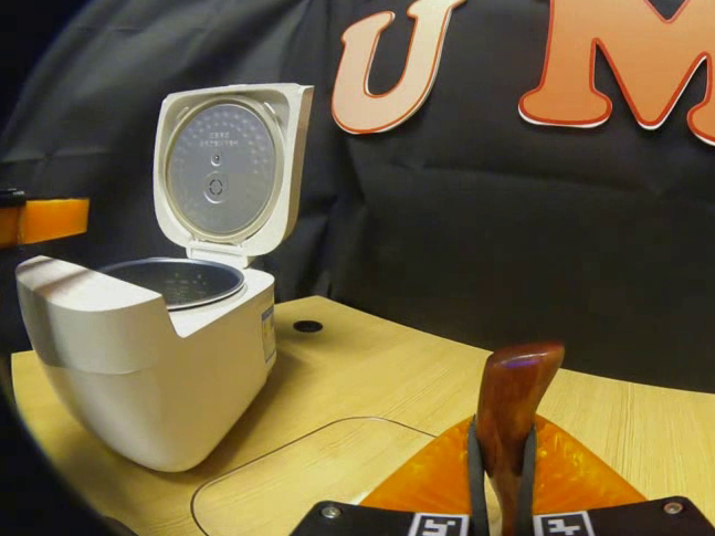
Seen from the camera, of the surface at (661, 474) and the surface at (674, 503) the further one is the surface at (661, 474).
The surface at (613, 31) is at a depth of 26.0 centimeters.
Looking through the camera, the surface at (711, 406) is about 26.4 centimeters away.
